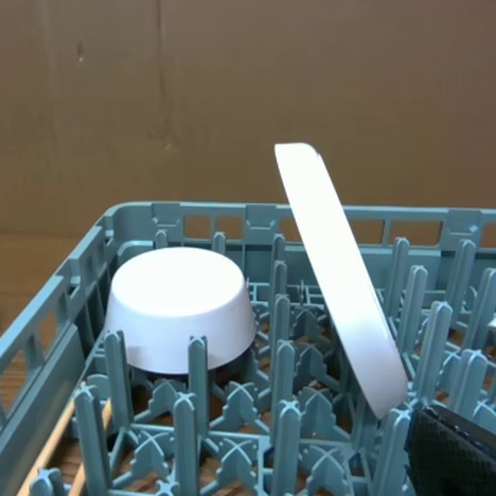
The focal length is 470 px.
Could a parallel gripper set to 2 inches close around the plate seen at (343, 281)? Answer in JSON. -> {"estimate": true}
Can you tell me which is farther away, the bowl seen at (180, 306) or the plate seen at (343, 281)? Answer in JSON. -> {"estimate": "bowl"}
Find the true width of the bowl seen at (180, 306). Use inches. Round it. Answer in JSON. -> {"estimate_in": 4}
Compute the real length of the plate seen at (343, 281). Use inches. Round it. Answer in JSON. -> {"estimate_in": 6}
